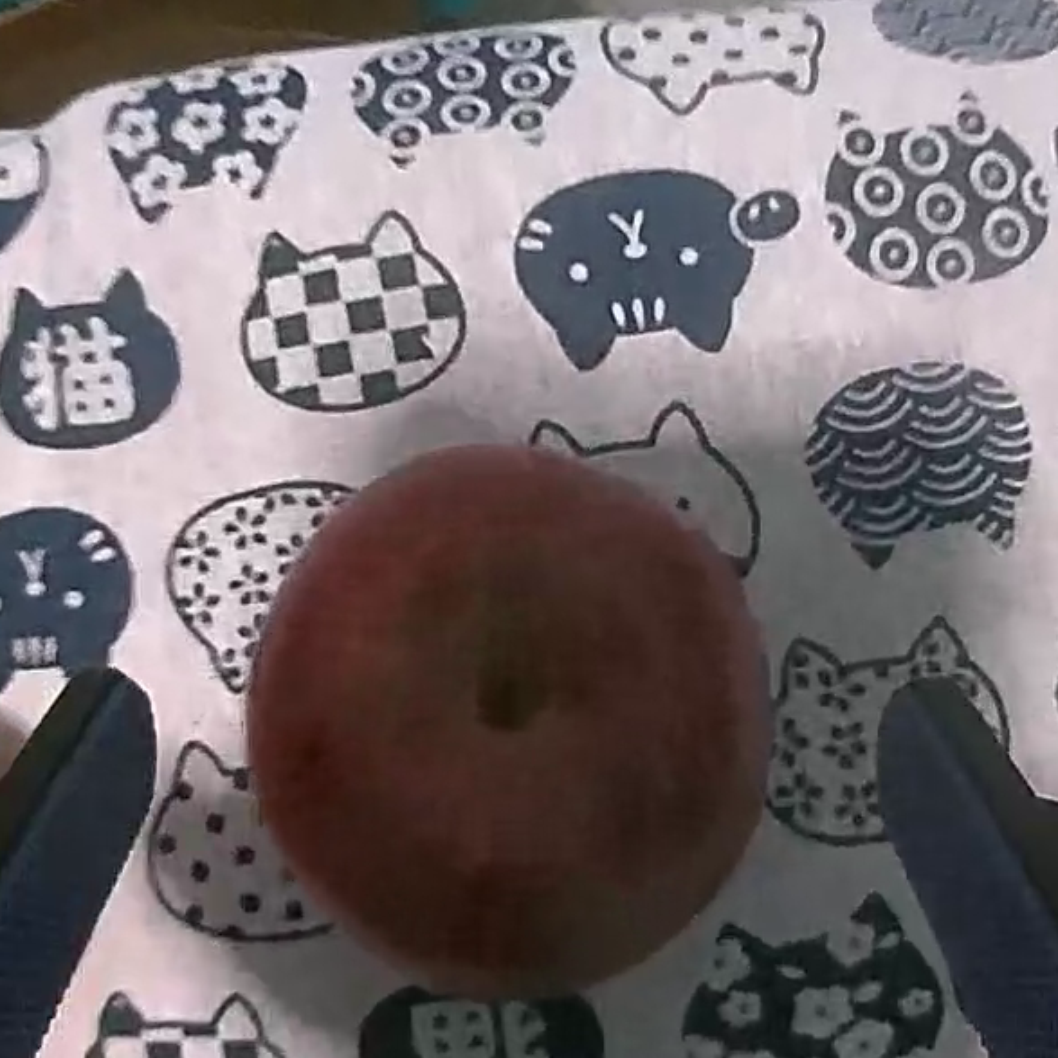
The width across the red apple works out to 0.065 m.
